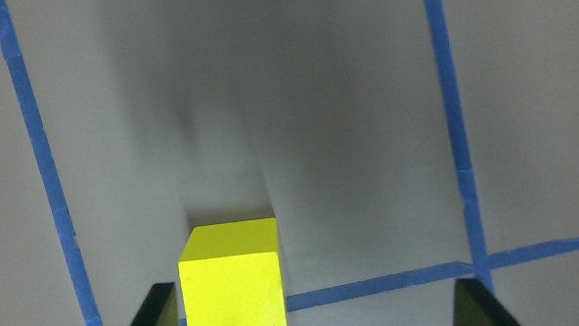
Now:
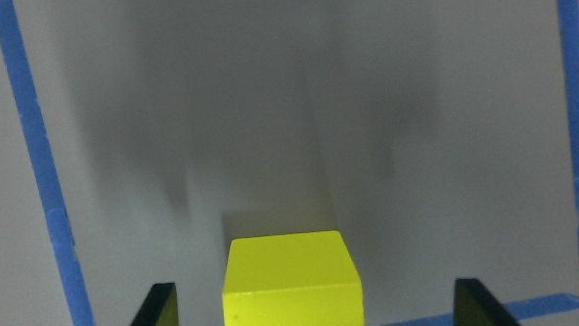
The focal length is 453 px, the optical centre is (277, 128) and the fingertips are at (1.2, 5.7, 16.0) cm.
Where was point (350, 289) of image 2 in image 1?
[274, 256]
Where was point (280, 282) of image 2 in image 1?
[221, 253]
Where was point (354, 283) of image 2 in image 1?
[276, 251]
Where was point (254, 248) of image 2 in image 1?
[209, 231]
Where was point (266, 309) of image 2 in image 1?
[211, 272]
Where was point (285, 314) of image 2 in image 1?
[224, 275]
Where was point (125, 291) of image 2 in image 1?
[115, 268]
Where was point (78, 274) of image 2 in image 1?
[79, 257]
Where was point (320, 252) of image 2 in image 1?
[256, 232]
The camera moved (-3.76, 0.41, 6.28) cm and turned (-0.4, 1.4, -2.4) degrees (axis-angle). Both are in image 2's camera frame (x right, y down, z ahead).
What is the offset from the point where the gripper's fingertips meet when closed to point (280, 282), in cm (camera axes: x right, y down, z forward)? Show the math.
Match in image 1: (221, 253)
Lens distortion: small
Without the rotation = (221, 253) rotated by (0.4, -1.4, 2.4) degrees = (205, 247)
Shift in x = 205 - 280 = -75 px
Pixels from centre = 205 - 277 = -72 px
Depth = (focal length * move right - pixels from centre * move ahead) / shift = (453 * (-3.76) - (-72) * 6.28) / (-75) = (-1703.28 - (-452.16)) / (-75) = -1251.12 / (-75) = 16.7 cm
Right of the camera = (x - centre x) * depth / focal length = (280 - 277) * 16.7 / 453 = 0.1 cm
Down from the camera = (y - centre y) * depth / focal length = (282 - 128) * 16.7 / 453 = 5.7 cm
From the fingertips = (right, down, depth) - fingertips = (0.1, 5.7, 16.7) - (1.2, 5.7, 16.0) = (-1.1, 0.0, 0.7) cm
Would closing now pinch that exact spot? maybe
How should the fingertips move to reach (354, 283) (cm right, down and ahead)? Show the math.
Match in image 1: (276, 251)
Lens distortion: small
Without the rotation = (276, 251) rotated by (0.4, -1.4, 2.4) degrees = (260, 247)
Shift in x = 260 - 354 = -94 px
Pixels from centre = 260 - 277 = -17 px
Depth = (focal length * move right - pixels from centre * move ahead) / shift = (453 * (-3.76) - (-17) * 6.28) / (-94) = (-1703.28 - (-106.76)) / (-94) = -1596.52 / (-94) = 17.0 cm
Right of the camera = (x - centre x) * depth / focal length = (354 - 277) * 17.0 / 453 = 2.9 cm
Down from the camera = (y - centre y) * depth / focal length = (283 - 128) * 17.0 / 453 = 5.8 cm
From the fingertips = (right, down, depth) - fingertips = (2.9, 5.8, 17.0) - (1.2, 5.7, 16.0) = (1.7, 0.1, 1.0) cm
Would closing now pinch that exact spot? maybe
